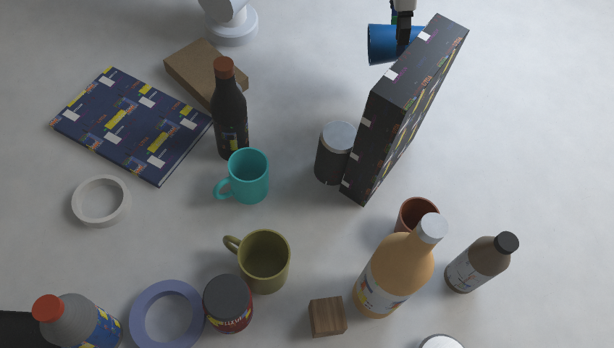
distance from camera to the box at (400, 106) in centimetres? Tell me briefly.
That's 56.5 centimetres.
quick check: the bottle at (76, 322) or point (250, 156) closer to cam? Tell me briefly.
The bottle at (76, 322) is closer to the camera.
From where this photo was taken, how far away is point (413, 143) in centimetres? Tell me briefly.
Around 89.1 centimetres.
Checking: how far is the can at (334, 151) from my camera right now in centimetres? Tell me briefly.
Somewhere near 72.6 centimetres.
